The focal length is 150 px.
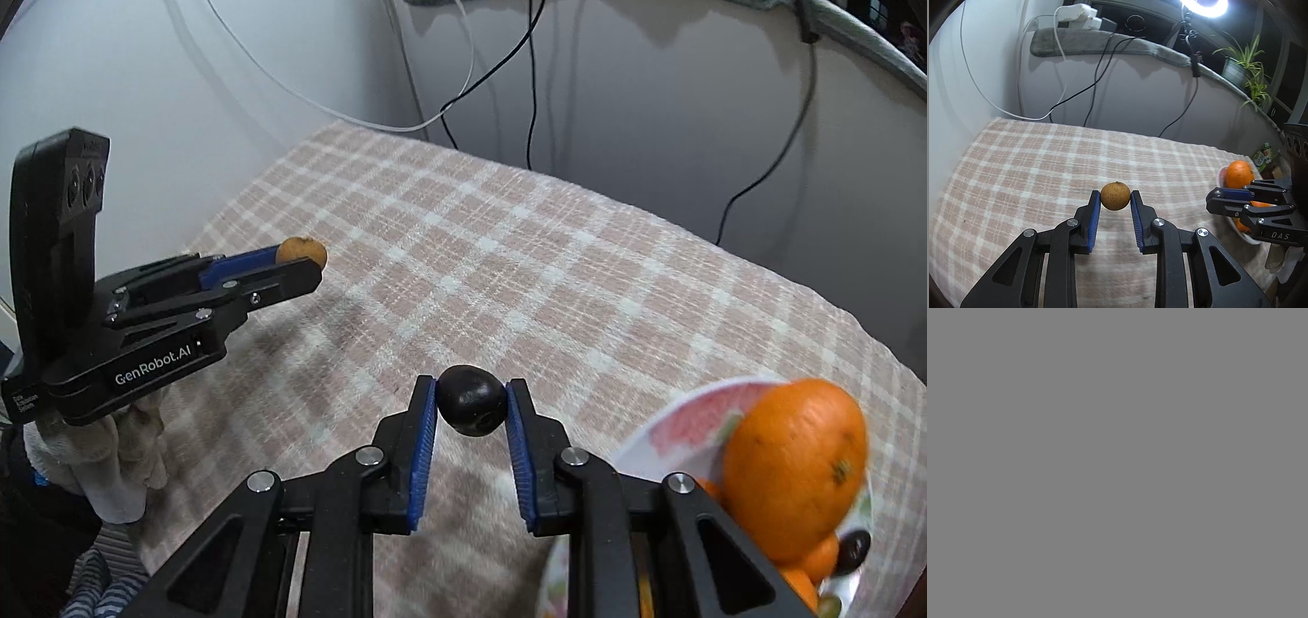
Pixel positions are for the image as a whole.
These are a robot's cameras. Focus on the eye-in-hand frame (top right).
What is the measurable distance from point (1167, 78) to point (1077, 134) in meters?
0.297

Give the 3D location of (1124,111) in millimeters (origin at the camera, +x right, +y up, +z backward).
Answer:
(27, 139, -424)

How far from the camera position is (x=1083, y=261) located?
118mm

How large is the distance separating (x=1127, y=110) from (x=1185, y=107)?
0.190 meters

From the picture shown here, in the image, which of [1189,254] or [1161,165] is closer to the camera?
[1189,254]

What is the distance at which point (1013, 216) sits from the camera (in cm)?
12.8

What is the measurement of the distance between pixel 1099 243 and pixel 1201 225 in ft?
0.488

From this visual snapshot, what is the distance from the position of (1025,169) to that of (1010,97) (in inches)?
10.97

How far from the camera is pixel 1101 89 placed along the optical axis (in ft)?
1.213

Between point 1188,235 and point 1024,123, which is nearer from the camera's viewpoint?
point 1188,235

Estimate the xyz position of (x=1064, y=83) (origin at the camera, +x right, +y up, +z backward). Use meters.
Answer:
(-0.140, 0.205, -0.347)

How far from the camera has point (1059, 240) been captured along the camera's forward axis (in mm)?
62

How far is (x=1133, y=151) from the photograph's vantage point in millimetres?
255

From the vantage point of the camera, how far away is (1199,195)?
0.215 m

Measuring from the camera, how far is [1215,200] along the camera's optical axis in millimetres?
125

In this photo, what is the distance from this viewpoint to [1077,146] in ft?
0.758

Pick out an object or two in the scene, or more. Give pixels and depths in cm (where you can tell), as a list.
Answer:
- plate (1221, 175): 21.9 cm
- pink-and-white checked cloth (1047, 171): 18.5 cm
- ring lamp (1201, 7)
- potted plant (1237, 69)
- grey-covered ledge (1142, 49): 28.1 cm
- small round brown fruit (1115, 196): 11.1 cm

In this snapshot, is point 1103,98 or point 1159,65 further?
point 1103,98
